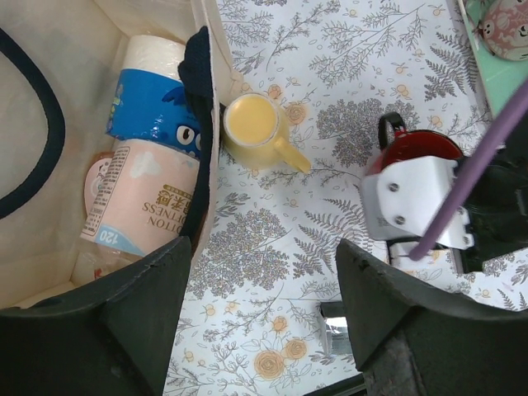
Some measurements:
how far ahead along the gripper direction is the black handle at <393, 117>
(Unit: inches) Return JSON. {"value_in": 8.4}
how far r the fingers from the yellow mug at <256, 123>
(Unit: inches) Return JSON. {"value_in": 7.7}
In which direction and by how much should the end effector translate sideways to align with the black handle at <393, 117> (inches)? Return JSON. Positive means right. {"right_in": 5.5}
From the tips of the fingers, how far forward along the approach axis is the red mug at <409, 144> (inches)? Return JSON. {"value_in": 7.3}
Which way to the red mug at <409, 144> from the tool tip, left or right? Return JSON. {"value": "right"}
